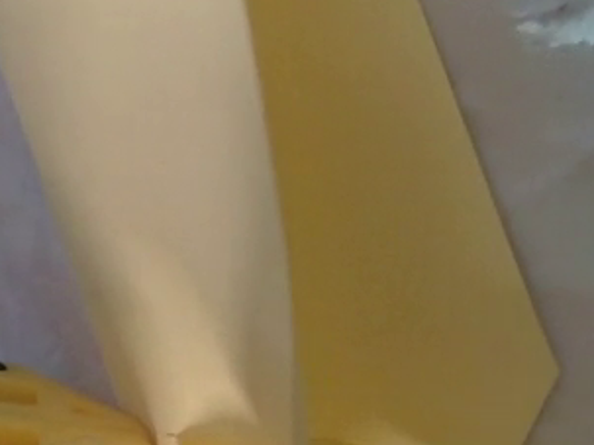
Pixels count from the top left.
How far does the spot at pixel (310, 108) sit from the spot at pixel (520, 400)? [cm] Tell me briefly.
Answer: It's about 4.3 cm.
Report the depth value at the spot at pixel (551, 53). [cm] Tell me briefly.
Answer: Roughly 8.3 cm from the viewpoint.
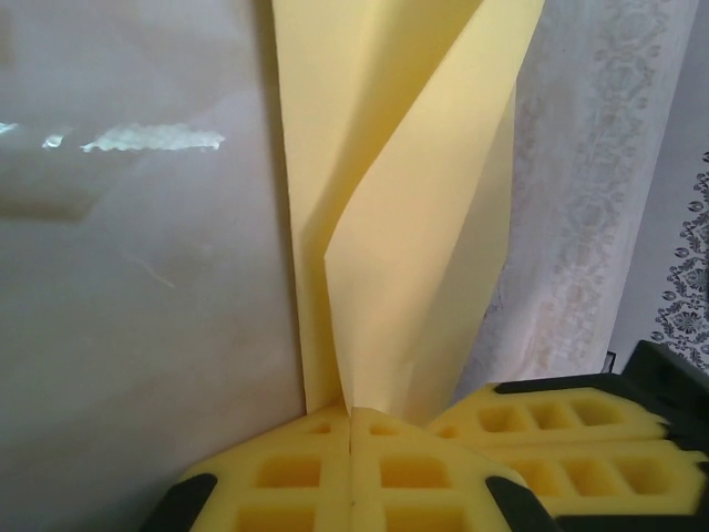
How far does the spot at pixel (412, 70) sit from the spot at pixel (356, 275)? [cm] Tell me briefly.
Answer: It's about 4.3 cm.
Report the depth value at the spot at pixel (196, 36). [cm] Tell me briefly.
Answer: Roughly 5.3 cm from the viewpoint.
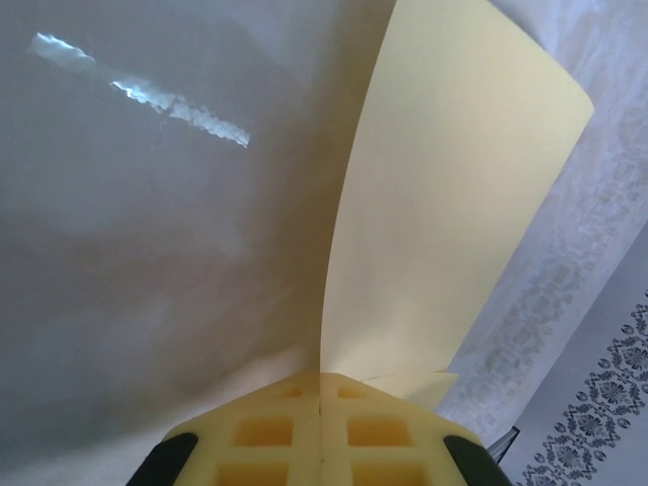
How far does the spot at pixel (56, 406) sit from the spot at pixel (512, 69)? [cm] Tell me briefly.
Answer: It's about 13.5 cm.
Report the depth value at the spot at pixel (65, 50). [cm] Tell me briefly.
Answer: Roughly 4.7 cm from the viewpoint.
